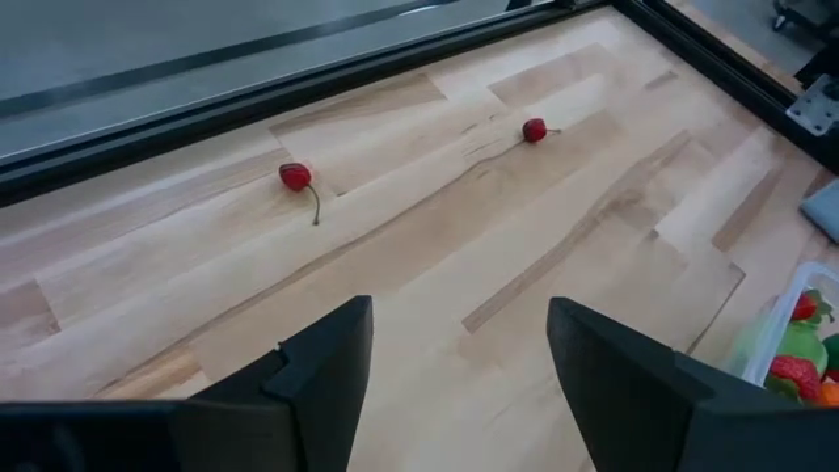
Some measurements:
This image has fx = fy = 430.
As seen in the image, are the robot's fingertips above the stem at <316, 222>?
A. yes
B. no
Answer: B
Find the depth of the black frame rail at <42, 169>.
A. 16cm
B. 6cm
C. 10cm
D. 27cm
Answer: D
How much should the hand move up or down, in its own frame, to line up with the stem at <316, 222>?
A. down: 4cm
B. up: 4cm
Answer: A
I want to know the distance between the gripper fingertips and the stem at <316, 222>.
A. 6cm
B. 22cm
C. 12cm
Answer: B
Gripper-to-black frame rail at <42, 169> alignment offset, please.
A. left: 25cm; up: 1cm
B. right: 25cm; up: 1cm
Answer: A
